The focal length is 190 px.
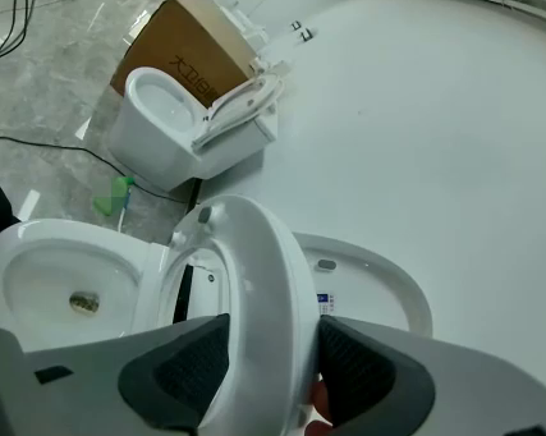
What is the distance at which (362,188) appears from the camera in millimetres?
540

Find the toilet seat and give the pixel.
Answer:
[252, 325]

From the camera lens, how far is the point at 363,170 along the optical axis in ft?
1.861

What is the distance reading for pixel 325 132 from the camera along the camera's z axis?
76.1 cm

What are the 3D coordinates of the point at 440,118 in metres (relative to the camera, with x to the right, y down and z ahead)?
(0.555, -0.338, 0.482)

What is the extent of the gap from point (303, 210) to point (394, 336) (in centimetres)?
58.0

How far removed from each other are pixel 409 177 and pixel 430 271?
10.52 inches

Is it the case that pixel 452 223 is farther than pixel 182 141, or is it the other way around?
pixel 182 141

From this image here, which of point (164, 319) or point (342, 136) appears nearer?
point (164, 319)

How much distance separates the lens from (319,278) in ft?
1.312

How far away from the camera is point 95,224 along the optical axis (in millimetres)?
696

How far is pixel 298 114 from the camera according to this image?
3.119 ft

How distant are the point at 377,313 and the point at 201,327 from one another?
1.196 ft

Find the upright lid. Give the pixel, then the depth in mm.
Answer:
[379, 287], 343 mm

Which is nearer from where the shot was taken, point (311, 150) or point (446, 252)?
point (446, 252)

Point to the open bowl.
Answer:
[60, 279]

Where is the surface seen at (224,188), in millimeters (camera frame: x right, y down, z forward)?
(-257, -157, 1003)

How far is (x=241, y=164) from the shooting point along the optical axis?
3.369 ft

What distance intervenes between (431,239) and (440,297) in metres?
0.132

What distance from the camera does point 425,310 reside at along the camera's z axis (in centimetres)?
27.1
